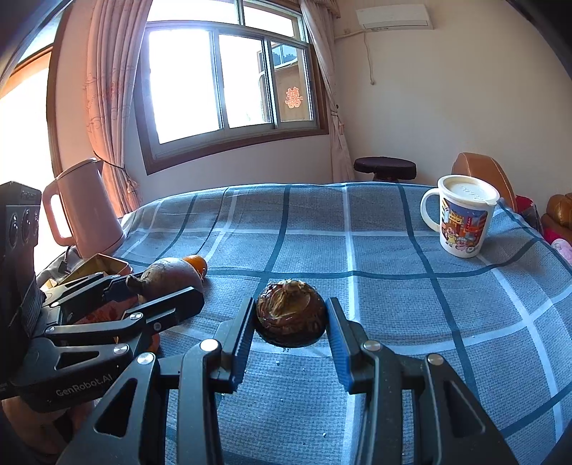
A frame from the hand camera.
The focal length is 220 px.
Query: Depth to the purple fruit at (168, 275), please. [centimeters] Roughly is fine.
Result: 13 cm
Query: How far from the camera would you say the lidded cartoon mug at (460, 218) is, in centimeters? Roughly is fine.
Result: 22 cm
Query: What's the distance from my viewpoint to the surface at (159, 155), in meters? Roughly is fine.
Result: 1.04 m
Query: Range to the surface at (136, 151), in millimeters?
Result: 901 mm
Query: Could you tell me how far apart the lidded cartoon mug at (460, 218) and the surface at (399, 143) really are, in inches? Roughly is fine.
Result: 87 in
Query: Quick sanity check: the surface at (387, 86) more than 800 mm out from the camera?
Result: yes
